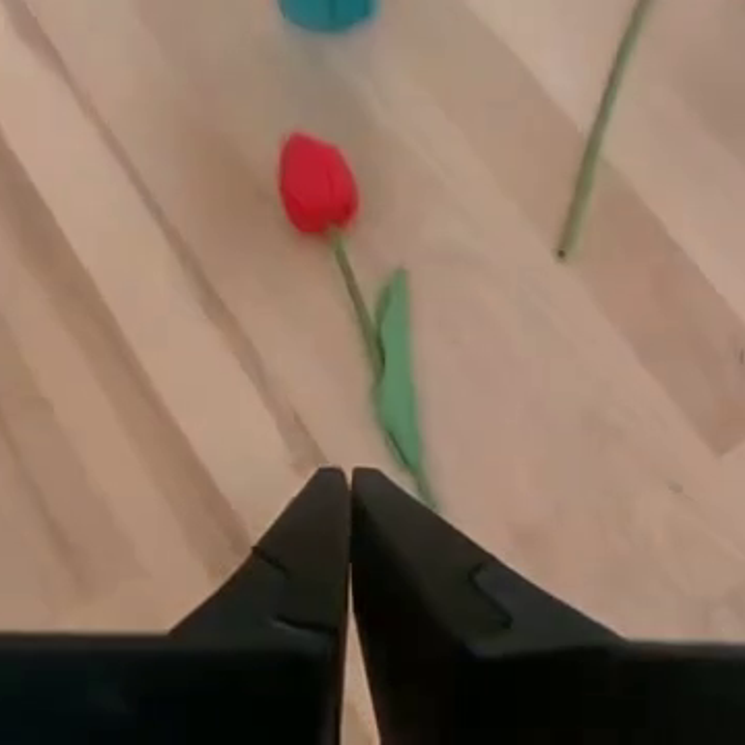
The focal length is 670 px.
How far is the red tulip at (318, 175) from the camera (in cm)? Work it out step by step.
Actual span ~ 4.1 cm
Edges: (318, 141), (318, 234)
Span in the image = 234 - 141 = 93 px
Distance = focal length * actual span / span in the image = 670 * 4.1 / 93 = 29.5 cm
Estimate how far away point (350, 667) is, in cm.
27.6
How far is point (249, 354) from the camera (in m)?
0.30
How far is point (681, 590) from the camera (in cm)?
27.2
